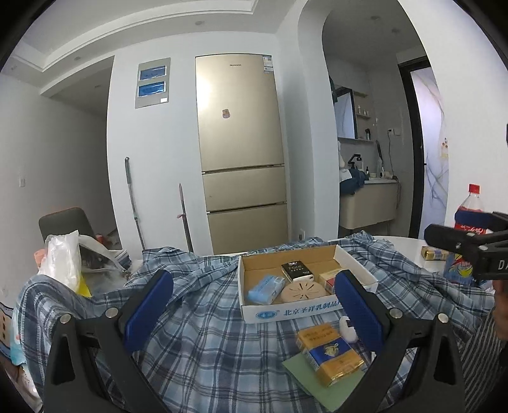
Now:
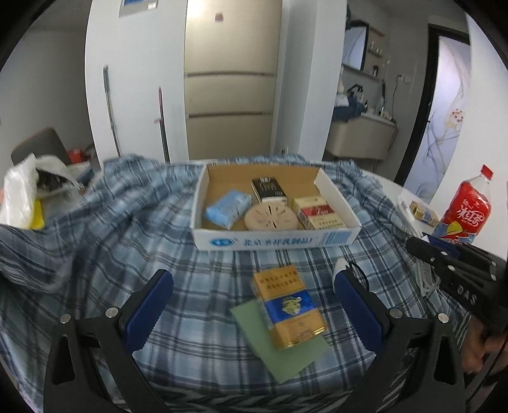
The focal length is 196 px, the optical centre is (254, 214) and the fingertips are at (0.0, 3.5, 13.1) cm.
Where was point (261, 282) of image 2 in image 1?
[304, 337]
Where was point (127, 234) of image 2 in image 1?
[177, 314]
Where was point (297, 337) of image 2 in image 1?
[340, 371]
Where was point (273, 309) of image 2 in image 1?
[316, 354]
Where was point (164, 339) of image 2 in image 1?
[224, 391]
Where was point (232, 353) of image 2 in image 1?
[286, 396]
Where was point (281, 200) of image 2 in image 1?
[309, 278]
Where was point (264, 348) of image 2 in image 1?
[313, 387]
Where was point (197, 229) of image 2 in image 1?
[245, 306]
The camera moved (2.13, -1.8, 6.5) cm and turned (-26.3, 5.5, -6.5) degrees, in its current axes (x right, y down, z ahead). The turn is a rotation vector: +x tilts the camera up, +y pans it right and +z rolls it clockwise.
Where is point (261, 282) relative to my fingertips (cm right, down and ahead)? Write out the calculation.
Same point in image 1: (304, 337)
Lens distortion: too large to triangulate
Depth by eye ≈ 19.1 cm
Right of the camera ≈ 0.7 cm
Down from the camera ≈ 7.0 cm
Offset = (right, down, depth) − fingertips = (0.7, 7.0, 19.1) − (0.0, 3.5, 13.1) = (0.7, 3.5, 6.0) cm
Is that point where the fingertips would close? no
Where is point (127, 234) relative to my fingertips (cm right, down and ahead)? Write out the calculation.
Same point in image 1: (177, 314)
Lens distortion: too large to triangulate
Depth by eye ≈ 25.6 cm
Right of the camera ≈ -19.6 cm
Down from the camera ≈ 3.2 cm
Offset = (right, down, depth) − fingertips = (-19.6, 3.2, 25.6) − (0.0, 3.5, 13.1) = (-19.6, -0.3, 12.5) cm
Is that point where the fingertips would close? no
